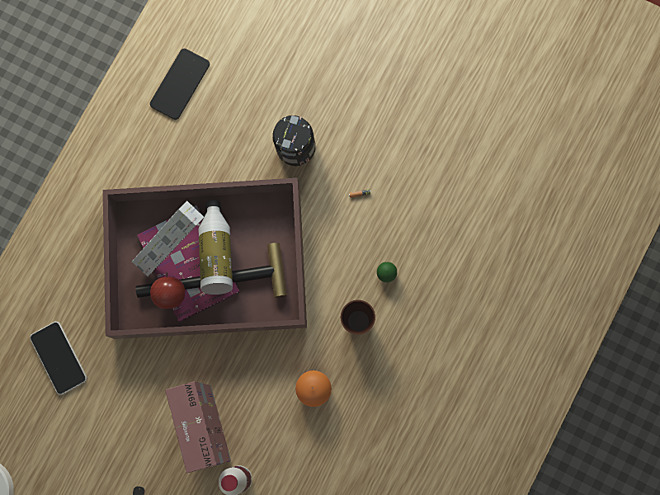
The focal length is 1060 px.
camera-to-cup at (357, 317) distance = 2.18 meters
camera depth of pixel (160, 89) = 2.28 meters
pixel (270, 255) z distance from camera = 2.19 meters
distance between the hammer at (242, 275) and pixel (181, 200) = 0.21 meters
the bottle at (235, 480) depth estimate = 1.99 meters
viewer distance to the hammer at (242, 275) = 2.18 meters
